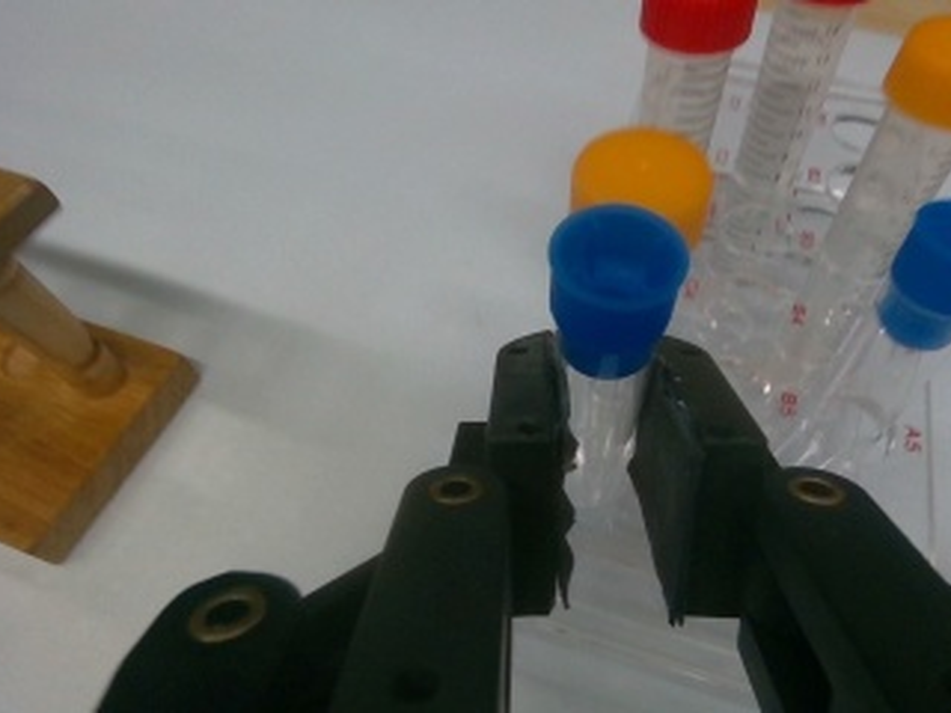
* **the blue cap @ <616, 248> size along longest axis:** 19mm
